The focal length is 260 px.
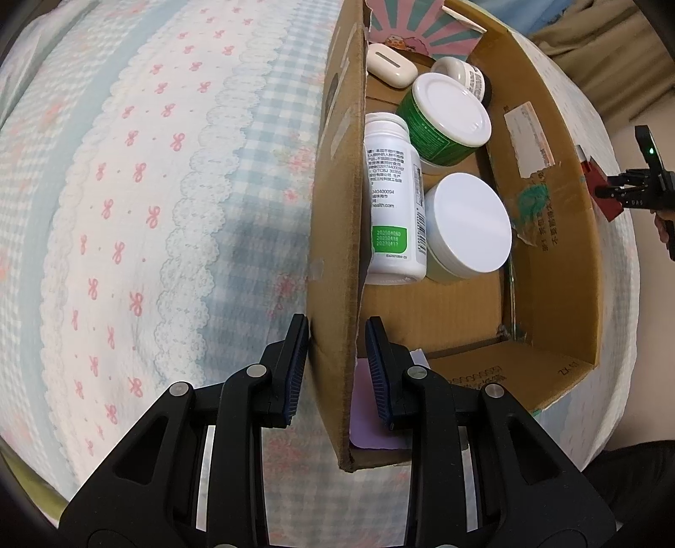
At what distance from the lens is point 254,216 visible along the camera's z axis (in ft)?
0.53

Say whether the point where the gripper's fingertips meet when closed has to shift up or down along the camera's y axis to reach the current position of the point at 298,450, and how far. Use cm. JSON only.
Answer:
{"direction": "down", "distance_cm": 8.9}

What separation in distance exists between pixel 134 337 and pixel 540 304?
0.29 m

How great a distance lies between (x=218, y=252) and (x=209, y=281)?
1.9 cm

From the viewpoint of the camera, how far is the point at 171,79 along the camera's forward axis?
6.55 inches

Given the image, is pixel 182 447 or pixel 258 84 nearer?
pixel 182 447

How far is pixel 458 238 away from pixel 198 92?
0.24 m

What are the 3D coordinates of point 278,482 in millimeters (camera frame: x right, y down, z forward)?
(-42, 152, 132)

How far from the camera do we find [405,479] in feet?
0.49

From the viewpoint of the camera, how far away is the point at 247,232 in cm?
15.8

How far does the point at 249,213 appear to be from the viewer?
0.528 feet

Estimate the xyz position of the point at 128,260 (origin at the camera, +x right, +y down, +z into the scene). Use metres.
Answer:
(-0.146, -0.005, 0.137)

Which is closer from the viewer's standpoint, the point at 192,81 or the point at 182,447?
the point at 182,447

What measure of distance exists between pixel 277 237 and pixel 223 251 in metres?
0.04

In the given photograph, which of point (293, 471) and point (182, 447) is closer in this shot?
point (182, 447)

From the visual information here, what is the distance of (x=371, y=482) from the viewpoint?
143 mm

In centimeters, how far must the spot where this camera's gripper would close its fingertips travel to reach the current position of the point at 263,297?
5.3

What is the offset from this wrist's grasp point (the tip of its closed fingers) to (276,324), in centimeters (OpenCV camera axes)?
(-3.7, 0.0, 2.3)

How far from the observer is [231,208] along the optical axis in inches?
6.27

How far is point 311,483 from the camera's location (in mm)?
136

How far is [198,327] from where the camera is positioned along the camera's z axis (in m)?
0.14

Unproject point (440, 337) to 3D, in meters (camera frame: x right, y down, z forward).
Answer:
(0.075, 0.051, 0.173)

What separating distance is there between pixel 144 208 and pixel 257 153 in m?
0.09

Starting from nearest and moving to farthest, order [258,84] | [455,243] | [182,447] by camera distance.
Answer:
[182,447] < [455,243] < [258,84]

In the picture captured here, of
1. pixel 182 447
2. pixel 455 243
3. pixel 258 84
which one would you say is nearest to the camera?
pixel 182 447

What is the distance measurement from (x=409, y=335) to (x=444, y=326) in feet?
0.10

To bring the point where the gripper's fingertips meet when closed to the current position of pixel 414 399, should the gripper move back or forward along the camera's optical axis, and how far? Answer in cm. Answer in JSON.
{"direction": "back", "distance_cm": 6.4}
